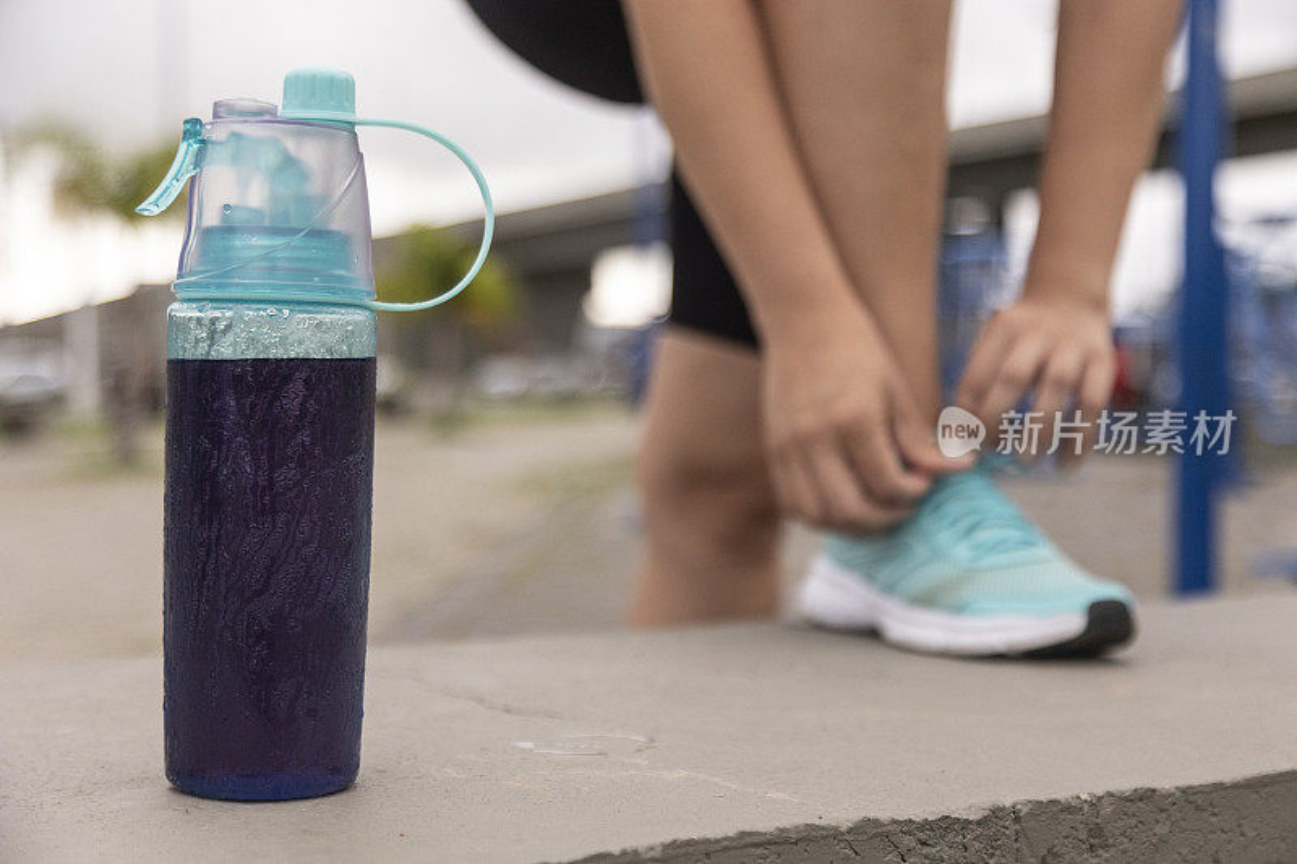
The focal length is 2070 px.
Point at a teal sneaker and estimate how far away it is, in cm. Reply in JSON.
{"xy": [965, 584], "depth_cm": 142.7}
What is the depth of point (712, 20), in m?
1.40
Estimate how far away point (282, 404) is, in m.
1.02
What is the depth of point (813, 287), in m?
1.42
